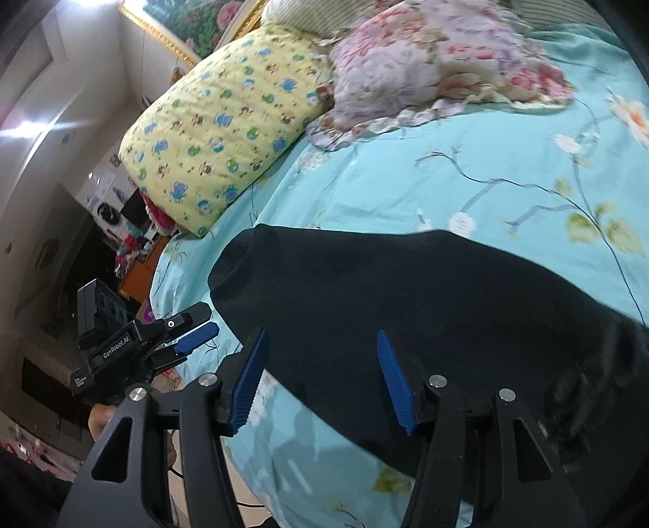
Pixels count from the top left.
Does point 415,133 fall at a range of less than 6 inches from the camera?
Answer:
Nope
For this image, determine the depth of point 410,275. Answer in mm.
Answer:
176
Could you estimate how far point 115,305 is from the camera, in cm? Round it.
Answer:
22
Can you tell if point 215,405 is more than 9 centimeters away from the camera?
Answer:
Nope
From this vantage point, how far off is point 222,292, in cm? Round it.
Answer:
30
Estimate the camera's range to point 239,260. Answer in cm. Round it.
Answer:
31
